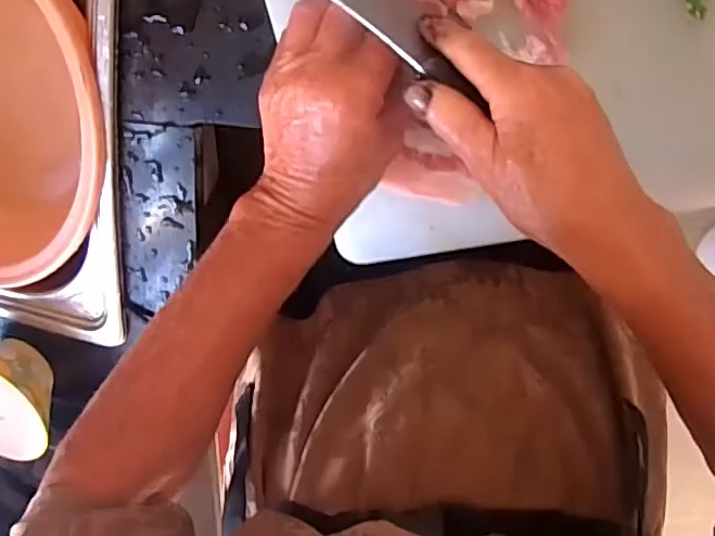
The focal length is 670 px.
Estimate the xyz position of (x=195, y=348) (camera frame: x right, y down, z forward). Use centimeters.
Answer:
(-8.6, 4.4, 34.9)

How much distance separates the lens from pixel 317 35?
0.35m

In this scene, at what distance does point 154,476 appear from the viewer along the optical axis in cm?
34.2

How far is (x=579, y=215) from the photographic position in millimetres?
297

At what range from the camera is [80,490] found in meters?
0.32

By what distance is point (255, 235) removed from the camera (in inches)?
14.61

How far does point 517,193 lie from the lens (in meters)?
0.31

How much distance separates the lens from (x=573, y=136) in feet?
0.96

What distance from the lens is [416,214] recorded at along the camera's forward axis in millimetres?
475

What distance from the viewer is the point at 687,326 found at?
28.4cm
